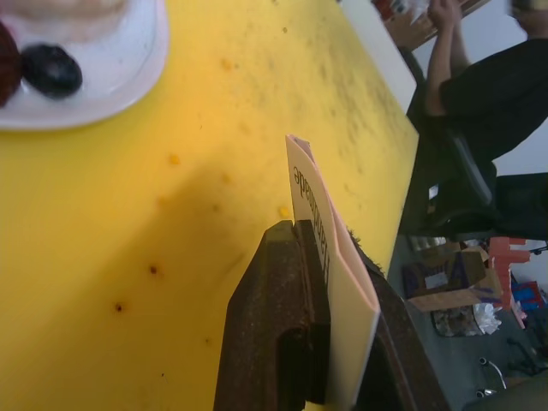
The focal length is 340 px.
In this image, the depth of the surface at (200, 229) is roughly 12cm.
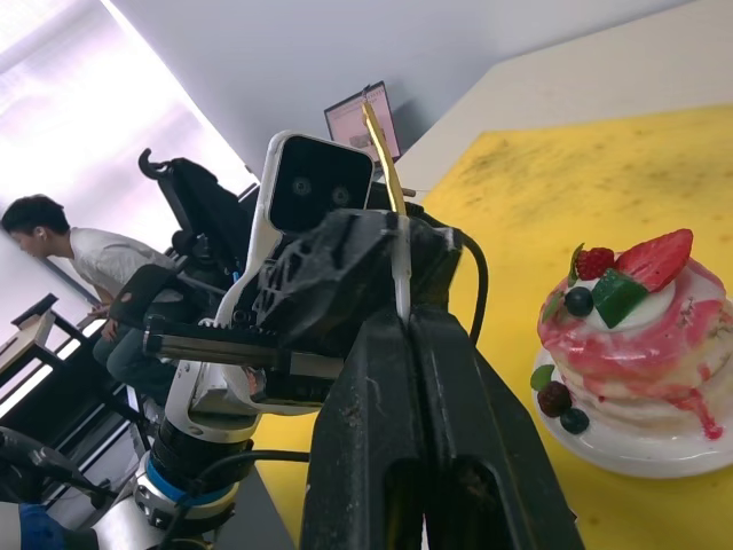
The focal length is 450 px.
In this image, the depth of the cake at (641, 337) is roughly 19cm.
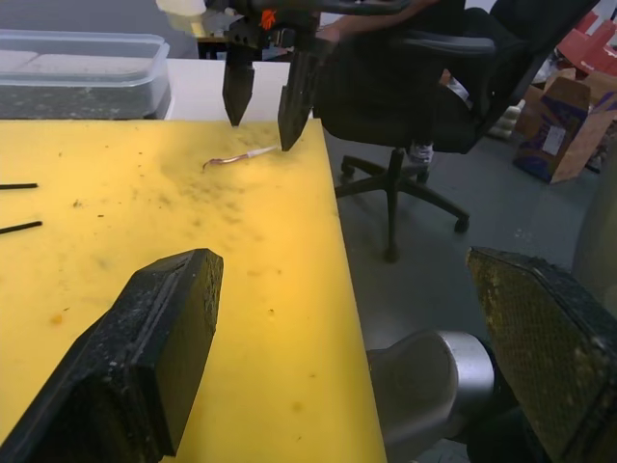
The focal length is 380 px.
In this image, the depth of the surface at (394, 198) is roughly 135cm.
